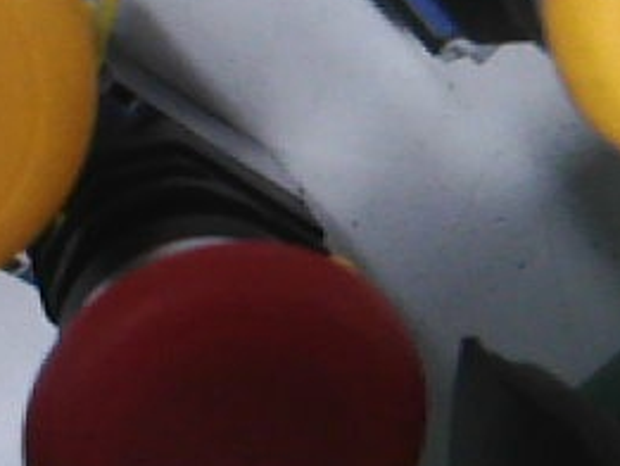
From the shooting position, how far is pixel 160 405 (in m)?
0.10

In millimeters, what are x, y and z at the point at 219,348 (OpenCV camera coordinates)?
(-8, 10, 105)

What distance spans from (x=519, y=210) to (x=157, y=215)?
0.08 meters

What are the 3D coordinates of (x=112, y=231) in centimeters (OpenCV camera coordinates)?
(-2.2, 0.0, 13.0)

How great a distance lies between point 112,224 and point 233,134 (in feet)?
0.15

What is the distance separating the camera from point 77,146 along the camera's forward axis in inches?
3.75

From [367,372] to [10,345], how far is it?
3.52 inches

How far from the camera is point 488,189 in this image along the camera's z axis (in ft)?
0.64

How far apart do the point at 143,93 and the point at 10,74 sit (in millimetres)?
66

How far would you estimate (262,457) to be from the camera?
0.11 meters

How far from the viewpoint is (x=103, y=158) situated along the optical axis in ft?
0.47

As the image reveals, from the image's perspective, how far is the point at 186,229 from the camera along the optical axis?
0.400 ft

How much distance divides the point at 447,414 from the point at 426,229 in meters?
0.04

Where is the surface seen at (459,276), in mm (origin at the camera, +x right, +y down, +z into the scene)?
(25, 7, 199)

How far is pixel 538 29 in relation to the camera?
0.12 metres

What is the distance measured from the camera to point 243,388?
0.349 feet

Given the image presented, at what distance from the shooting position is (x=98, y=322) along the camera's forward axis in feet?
0.34

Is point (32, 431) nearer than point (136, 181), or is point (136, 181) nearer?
point (32, 431)

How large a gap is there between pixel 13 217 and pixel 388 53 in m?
0.10
